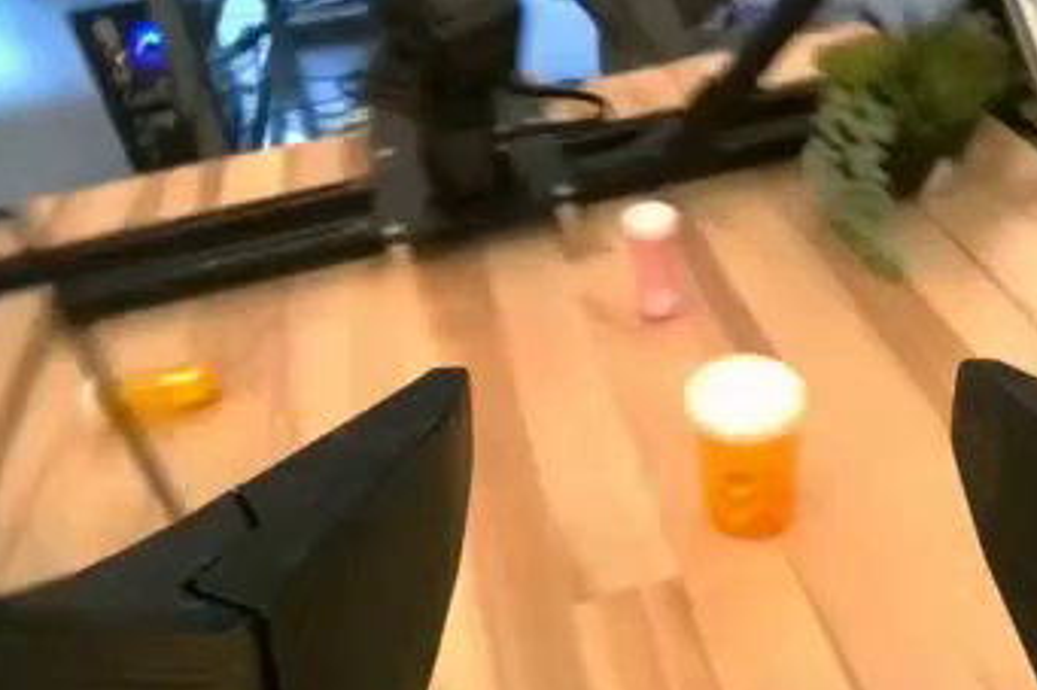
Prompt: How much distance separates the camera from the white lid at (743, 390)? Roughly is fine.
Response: About 391 mm

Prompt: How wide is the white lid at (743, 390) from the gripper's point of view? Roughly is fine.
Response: About 46 mm

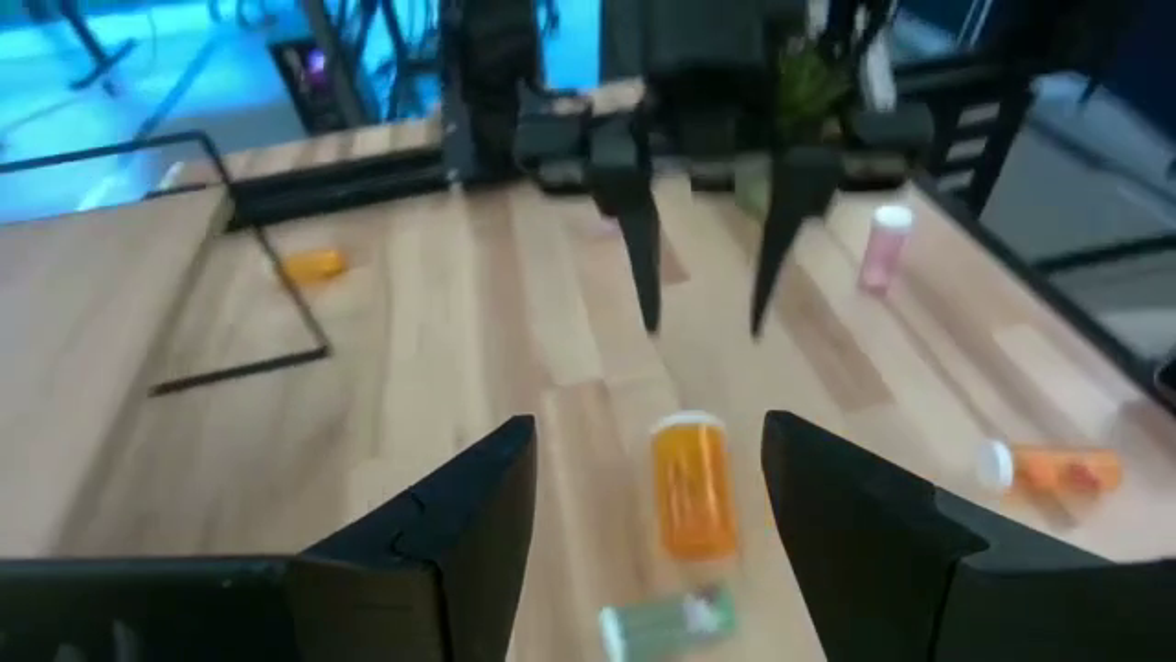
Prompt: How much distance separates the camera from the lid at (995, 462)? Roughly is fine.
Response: About 321 mm

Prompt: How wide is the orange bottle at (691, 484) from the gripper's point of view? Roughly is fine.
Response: About 38 mm

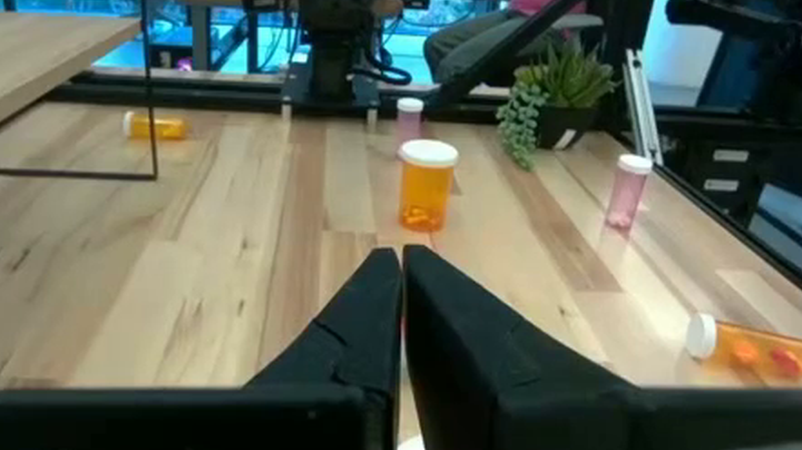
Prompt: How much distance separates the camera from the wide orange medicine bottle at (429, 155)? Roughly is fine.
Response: About 470 mm

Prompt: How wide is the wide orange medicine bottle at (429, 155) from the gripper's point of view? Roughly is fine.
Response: About 39 mm

